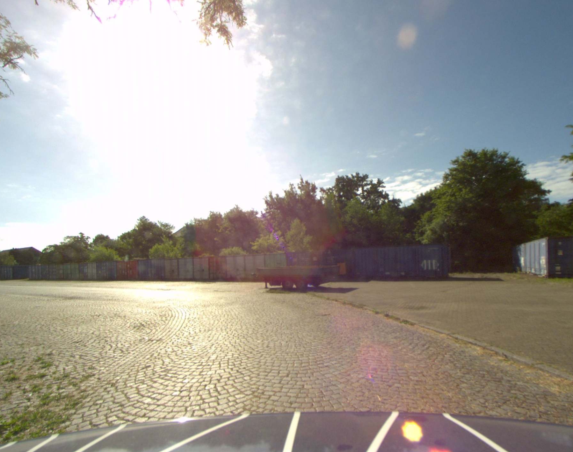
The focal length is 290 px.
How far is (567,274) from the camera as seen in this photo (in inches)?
654

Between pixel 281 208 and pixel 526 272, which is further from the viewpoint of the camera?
pixel 281 208

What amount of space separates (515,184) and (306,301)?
101 feet

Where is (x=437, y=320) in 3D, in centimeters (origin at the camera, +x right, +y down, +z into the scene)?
(411, 255, 745)

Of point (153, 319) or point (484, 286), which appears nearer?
point (153, 319)

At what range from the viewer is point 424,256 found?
68.9 feet

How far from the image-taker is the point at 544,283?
14.5 metres

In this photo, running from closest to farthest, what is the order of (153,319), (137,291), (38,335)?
1. (38,335)
2. (153,319)
3. (137,291)

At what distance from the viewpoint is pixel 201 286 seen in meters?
23.8

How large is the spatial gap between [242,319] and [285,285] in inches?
372

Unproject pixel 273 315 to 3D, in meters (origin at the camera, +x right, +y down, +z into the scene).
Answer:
(-0.41, 2.88, 9.04)

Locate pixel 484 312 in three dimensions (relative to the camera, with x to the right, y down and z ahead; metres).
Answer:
(5.93, 2.56, 8.14)

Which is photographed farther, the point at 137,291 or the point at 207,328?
the point at 137,291

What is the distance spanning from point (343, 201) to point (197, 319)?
48.9m

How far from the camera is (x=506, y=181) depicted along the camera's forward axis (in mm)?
32787

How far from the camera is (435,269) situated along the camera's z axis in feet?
67.4

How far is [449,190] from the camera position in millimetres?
34070

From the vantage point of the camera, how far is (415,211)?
227ft

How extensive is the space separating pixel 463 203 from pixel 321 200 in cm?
2156

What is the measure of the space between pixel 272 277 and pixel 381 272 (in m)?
9.59

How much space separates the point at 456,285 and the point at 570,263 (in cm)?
753

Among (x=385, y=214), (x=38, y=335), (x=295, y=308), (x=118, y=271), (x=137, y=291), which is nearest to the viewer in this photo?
(x=38, y=335)

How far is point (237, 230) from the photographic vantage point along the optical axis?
173ft
